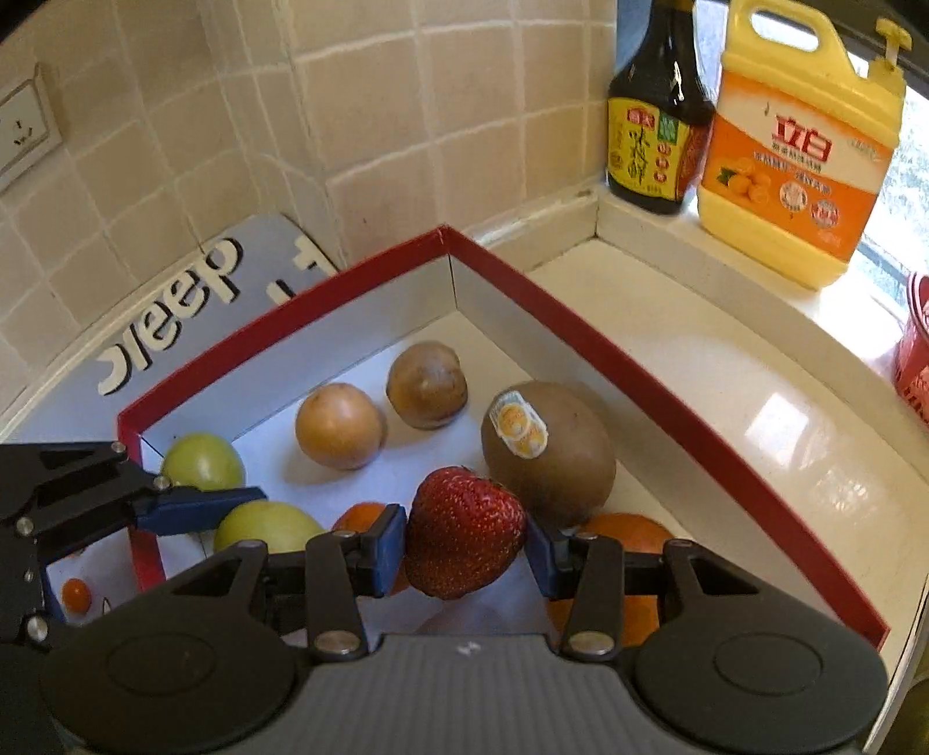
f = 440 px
Find the red strawberry and give the pixel.
Answer:
(461, 532)
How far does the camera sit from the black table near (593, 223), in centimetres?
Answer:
Not in view
Where in the image do you see a sticker, and how far from the camera (in centimetres)?
Answer:
(518, 424), 17 cm
